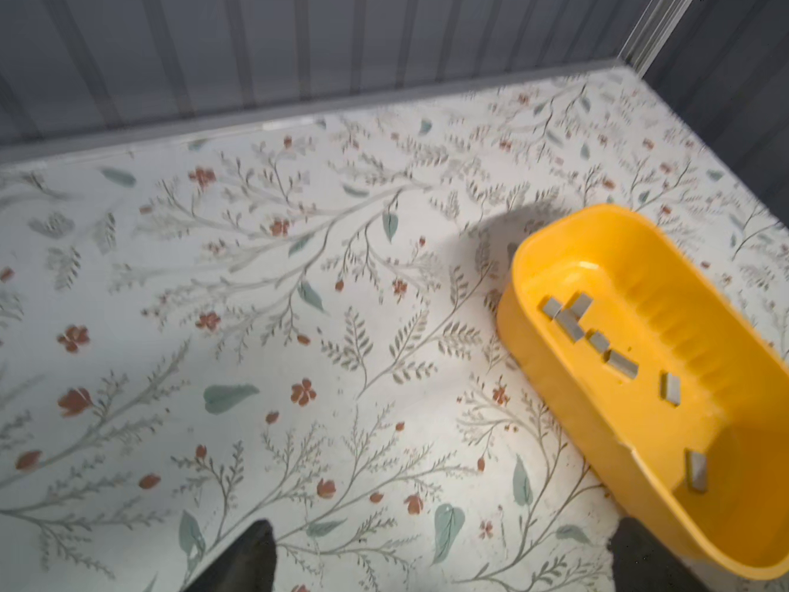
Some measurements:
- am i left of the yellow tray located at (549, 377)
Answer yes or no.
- Yes.
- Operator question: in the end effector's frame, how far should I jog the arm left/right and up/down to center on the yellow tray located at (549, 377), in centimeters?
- Right by 7.8 centimeters and down by 7.3 centimeters.
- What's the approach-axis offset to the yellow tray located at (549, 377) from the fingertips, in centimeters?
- 16.7 centimeters.
